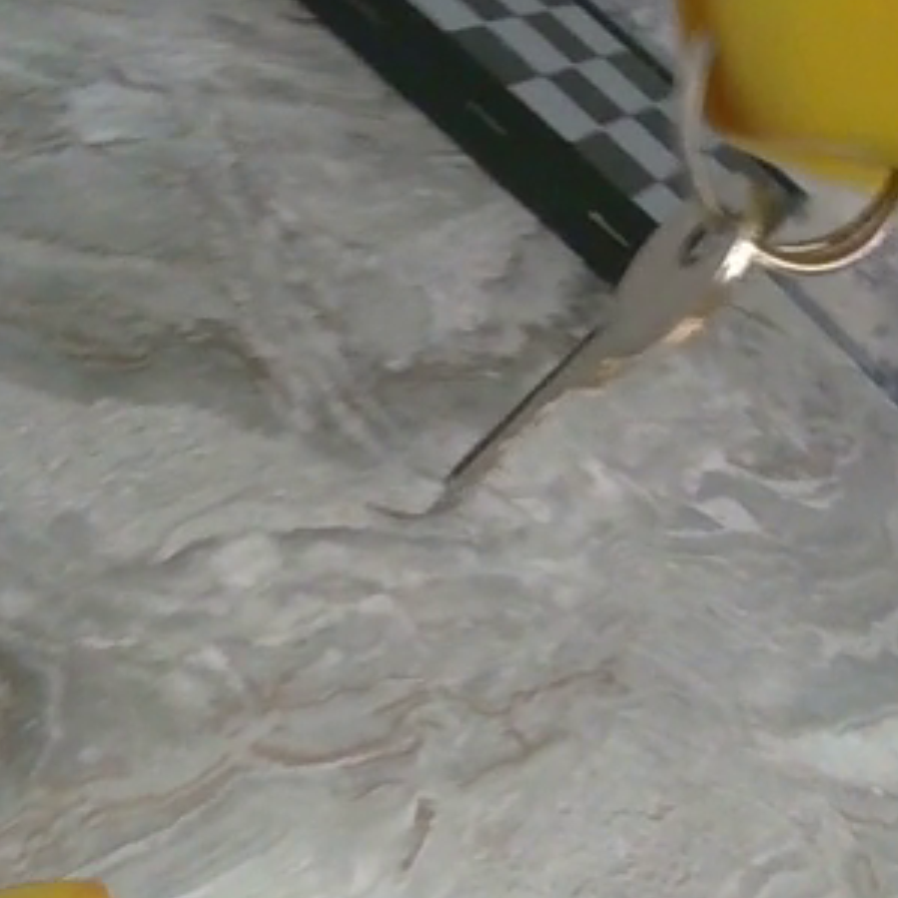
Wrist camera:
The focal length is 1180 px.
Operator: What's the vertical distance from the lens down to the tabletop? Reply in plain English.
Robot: It's 0.257 metres up.
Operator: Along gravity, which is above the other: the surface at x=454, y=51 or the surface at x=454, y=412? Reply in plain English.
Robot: The surface at x=454, y=51 is higher.
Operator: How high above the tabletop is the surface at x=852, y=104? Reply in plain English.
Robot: It's 0.237 metres up.
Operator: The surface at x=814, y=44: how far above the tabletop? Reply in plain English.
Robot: Its height is 0.238 metres.
